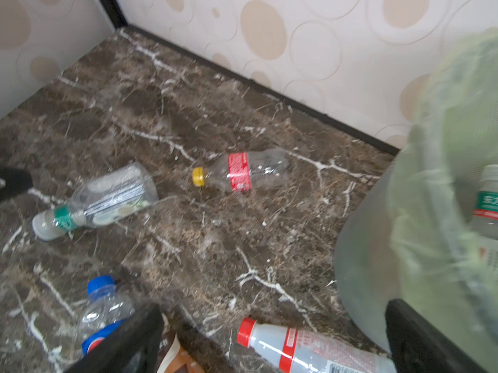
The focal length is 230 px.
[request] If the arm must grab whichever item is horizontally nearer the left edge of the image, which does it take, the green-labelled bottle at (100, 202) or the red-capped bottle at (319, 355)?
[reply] the green-labelled bottle
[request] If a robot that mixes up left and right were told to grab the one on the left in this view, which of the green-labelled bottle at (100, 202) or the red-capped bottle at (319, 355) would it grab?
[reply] the red-capped bottle
